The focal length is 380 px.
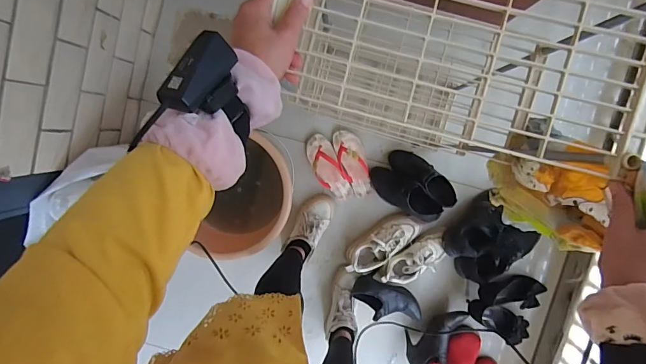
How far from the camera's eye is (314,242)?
1.168 m

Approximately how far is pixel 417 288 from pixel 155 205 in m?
1.096

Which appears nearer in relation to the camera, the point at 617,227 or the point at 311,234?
the point at 617,227

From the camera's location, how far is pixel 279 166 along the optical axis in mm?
927

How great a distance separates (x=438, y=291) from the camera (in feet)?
4.210

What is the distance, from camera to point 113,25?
3.472ft

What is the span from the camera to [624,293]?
34.6 centimetres

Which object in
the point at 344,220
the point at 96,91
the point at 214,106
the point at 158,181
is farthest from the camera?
the point at 344,220

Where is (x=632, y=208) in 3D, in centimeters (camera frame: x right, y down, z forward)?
(30.9, 2.6, 37.2)

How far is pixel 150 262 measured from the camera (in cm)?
27.6

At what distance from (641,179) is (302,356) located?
19.21 inches

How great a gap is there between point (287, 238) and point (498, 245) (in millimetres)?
659

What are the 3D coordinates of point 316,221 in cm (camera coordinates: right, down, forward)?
(-2.0, 12.6, 121.7)

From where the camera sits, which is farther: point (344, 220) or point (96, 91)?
point (344, 220)

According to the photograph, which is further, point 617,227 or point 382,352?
point 382,352

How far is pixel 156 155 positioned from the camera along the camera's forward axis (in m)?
0.299

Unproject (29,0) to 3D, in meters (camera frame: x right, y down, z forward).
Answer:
(-0.606, -0.376, 0.777)

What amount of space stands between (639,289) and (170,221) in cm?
40.7

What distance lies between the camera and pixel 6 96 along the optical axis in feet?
2.602

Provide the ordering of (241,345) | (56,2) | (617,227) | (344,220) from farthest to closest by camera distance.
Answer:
(344,220), (56,2), (241,345), (617,227)

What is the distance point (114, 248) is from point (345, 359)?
37.70 inches

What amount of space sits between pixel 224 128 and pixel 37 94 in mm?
802

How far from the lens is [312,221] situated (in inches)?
46.85
